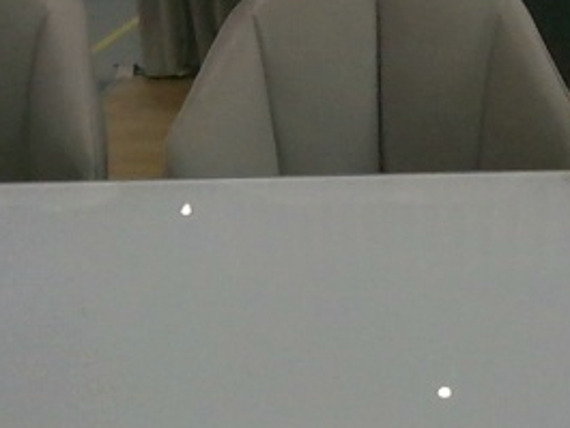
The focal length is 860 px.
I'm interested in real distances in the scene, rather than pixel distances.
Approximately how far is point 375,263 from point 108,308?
0.718 feet

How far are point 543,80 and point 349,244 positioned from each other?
34.9 centimetres

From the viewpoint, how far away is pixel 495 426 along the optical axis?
508 millimetres

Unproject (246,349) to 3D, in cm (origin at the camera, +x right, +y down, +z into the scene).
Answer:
(-2.7, 9.8, 61.7)

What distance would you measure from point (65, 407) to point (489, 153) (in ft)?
1.97

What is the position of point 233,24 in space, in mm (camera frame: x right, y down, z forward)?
(-58, -223, 1063)

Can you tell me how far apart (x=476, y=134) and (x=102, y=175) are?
439 millimetres

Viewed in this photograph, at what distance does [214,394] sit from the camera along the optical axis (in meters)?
0.57

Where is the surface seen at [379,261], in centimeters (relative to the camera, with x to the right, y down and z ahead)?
(8.1, 4.1, 72.7)

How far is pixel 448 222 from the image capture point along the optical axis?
2.587 feet

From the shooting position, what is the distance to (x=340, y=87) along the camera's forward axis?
1044mm

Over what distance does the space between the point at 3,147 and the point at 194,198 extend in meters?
0.37

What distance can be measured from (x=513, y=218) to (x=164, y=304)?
12.98 inches

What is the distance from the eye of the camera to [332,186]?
0.88 meters

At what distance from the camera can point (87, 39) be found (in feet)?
3.65

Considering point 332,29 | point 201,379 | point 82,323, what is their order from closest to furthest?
point 201,379 → point 82,323 → point 332,29

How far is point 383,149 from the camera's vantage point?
1.06 metres

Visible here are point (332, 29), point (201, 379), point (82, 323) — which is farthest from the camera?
point (332, 29)

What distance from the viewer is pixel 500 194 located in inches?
32.79

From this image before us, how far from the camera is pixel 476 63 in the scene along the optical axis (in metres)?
1.00

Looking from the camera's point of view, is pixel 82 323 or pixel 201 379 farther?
pixel 82 323
